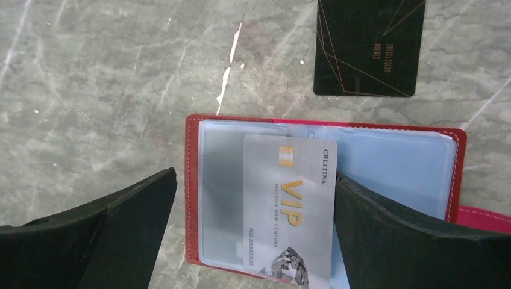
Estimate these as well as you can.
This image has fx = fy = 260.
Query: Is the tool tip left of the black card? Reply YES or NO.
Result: YES
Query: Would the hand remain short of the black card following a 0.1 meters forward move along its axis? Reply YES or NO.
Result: NO
